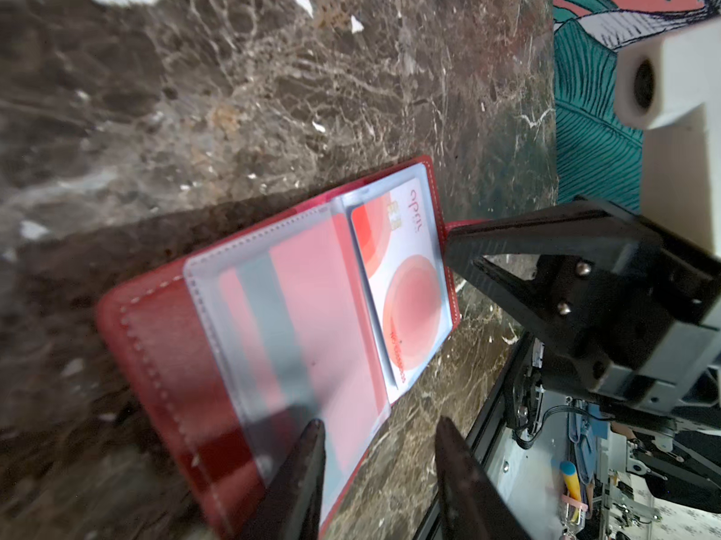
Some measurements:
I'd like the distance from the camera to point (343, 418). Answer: 11.8 centimetres
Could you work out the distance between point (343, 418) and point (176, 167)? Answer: 9.6 centimetres
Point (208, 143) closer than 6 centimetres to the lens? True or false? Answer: false
